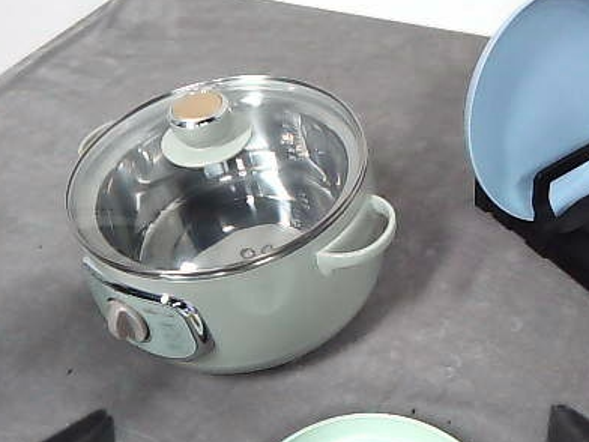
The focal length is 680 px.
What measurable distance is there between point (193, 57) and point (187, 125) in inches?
18.98

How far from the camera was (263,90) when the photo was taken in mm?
614

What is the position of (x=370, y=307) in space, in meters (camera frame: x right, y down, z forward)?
(0.067, 0.076, 0.592)

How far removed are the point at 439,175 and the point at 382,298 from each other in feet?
0.566

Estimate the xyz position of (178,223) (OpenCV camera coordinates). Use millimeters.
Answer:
(-107, 2, 632)

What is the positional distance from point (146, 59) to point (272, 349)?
1.935ft

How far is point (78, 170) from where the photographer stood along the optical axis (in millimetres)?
576

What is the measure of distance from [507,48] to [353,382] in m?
0.298

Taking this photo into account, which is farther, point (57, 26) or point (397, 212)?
point (57, 26)

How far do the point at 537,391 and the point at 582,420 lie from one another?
42.1 cm

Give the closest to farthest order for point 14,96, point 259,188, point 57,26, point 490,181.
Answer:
point 490,181 → point 259,188 → point 14,96 → point 57,26

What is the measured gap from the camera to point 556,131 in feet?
1.987

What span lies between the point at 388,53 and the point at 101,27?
45.5 cm

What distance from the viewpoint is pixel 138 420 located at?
55.0cm

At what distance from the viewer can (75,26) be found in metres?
1.085

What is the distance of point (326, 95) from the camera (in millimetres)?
589

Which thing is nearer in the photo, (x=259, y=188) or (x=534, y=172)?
(x=534, y=172)

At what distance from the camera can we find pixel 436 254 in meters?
0.623

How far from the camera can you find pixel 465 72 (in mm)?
827

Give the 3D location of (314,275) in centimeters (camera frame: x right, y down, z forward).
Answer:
(1.5, 4.0, 49.1)

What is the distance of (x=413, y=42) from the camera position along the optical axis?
896 mm

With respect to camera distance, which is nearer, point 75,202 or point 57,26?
point 75,202

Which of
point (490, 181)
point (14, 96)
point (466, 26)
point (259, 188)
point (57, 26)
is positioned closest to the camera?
point (490, 181)
